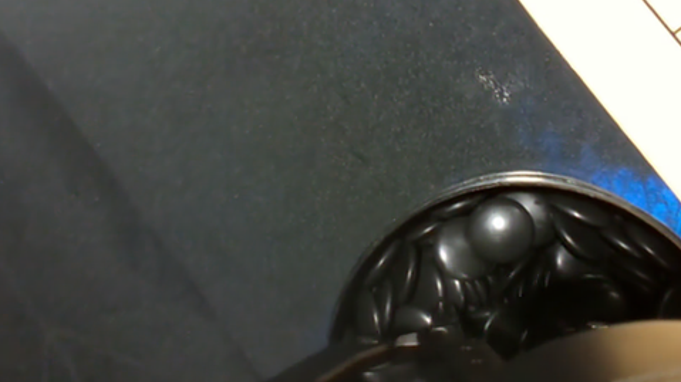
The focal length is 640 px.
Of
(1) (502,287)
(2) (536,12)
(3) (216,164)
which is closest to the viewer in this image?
(1) (502,287)

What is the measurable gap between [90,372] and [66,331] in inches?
0.84

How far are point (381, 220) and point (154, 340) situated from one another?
114mm

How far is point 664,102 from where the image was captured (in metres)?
0.229

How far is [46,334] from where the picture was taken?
0.991 ft

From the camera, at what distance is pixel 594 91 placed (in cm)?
23.6

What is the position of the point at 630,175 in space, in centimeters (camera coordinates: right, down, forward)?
(10.8, -0.6, 23.4)

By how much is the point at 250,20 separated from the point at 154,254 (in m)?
0.109

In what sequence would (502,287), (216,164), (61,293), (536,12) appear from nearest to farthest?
(502,287), (536,12), (216,164), (61,293)

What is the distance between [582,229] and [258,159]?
136 millimetres

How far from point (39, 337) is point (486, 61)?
231 mm

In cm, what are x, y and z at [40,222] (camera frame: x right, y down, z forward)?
(-13.4, 1.4, 30.0)

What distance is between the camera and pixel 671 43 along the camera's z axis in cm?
22.8

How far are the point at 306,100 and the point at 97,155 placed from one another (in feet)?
0.322

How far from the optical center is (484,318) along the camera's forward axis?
0.212 m

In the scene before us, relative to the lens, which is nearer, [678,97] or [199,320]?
[678,97]

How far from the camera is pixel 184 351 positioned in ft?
0.934

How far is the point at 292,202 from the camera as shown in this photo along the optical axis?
0.269 m

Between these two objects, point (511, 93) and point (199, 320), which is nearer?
point (511, 93)

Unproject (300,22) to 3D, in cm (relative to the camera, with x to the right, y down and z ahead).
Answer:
(-1.6, -7.0, 26.5)

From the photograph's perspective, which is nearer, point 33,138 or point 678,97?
point 678,97

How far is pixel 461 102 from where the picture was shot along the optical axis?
249 mm

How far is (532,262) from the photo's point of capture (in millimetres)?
205
